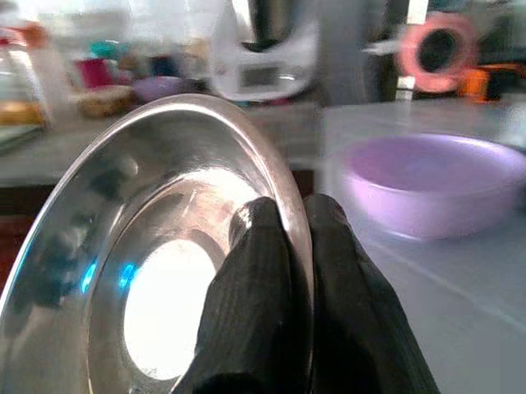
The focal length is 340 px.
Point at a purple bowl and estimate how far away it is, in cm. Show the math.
Pixel: (154, 88)
Edge pixels: (135, 92), (190, 80)
Size in pixels = √((190 − 135)² + (92 − 80)²) = 56 px
Physical size ≈ 17.2 cm
Distance = focal length × physical size / size in pixels = 340 × 17.2 / 56 = 104.4 cm
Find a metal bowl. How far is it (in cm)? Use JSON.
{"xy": [101, 311], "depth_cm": 15.8}
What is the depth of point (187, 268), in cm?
14.2
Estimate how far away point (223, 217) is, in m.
0.138
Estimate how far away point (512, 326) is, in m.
0.197
